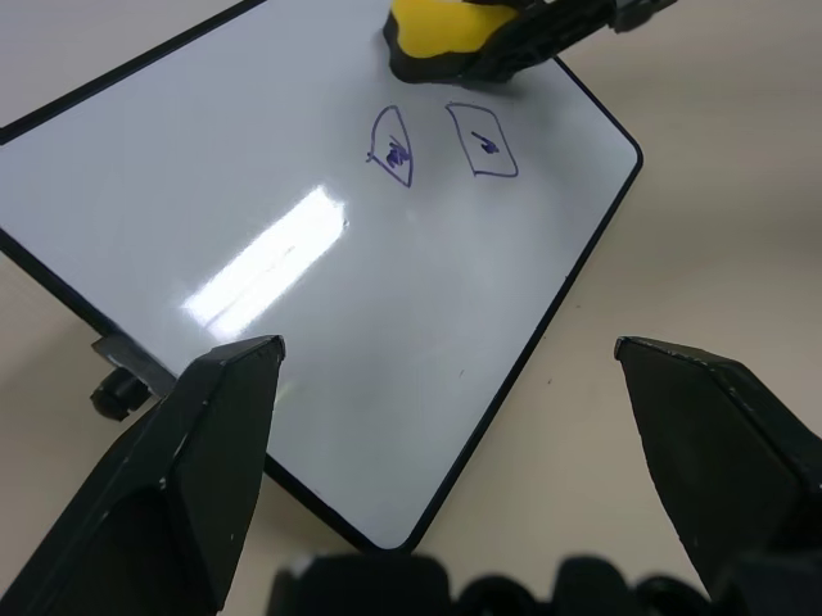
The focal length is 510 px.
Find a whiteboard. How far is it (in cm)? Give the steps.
Location: (254, 186)
Edges: (174, 51), (521, 364)
Apparent size = √((521 - 174)² + (364 - 51)²) = 467 px
True size ≈ 19.0 cm
Distance from the camera = focal length · true size / apparent size = 510 · 19.0 / 467 = 20.7 cm
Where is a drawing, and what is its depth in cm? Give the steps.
Location: (489, 154)
Edges: (468, 104), (497, 176)
Apparent size = √((497 - 468)² + (176 - 104)²) = 78 px
True size ≈ 4.1 cm
Distance from the camera = focal length · true size / apparent size = 510 · 4.1 / 78 = 26.8 cm
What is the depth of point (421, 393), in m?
0.201
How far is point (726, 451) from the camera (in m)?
0.071
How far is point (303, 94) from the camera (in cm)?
21.4
